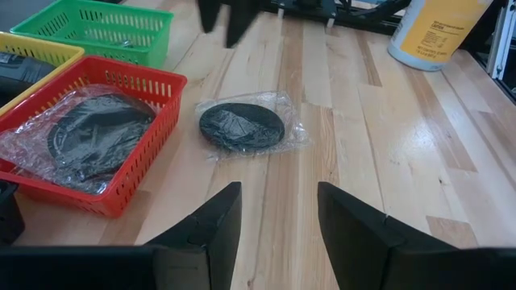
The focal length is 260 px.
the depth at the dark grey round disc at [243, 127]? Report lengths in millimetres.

That's 298 mm.

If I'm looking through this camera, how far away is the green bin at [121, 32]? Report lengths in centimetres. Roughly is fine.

Roughly 38 cm from the viewpoint.

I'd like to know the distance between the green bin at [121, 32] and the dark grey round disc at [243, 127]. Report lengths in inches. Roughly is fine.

Straight line: 10 in.

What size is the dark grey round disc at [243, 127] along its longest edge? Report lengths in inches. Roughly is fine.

My estimate is 4 in.

